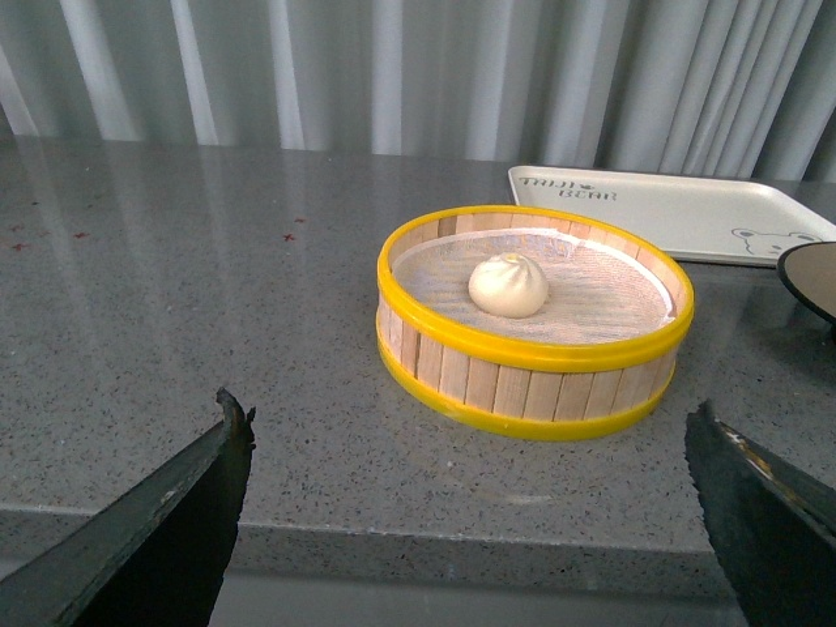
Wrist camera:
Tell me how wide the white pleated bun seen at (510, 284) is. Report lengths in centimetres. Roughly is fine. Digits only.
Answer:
6
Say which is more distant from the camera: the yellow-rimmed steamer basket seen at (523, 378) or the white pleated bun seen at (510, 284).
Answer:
white pleated bun
